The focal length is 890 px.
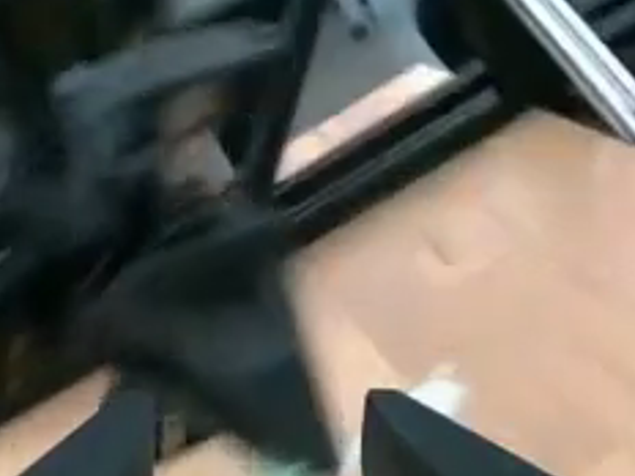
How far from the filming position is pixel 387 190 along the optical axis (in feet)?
1.994

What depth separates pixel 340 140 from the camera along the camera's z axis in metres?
0.669

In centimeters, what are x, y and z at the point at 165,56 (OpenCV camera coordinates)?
(-4.4, -5.1, 24.9)

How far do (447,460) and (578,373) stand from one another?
33.1 cm

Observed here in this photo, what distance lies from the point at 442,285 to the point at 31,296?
10.77 inches

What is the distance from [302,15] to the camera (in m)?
0.558

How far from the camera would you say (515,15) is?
1.910ft

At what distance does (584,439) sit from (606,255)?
120mm

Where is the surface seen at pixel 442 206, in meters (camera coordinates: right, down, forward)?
(0.073, -0.019, 0.566)

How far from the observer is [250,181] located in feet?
1.887

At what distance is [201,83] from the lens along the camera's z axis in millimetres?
242

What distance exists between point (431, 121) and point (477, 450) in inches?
21.96

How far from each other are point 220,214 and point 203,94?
4.2 centimetres

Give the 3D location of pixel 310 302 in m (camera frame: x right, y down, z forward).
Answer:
(-0.006, 0.039, 0.541)

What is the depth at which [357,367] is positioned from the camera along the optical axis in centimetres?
46.7

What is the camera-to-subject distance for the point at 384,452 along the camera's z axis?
0.317 feet

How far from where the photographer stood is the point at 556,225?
0.497m

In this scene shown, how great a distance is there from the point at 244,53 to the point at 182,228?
5.5 centimetres
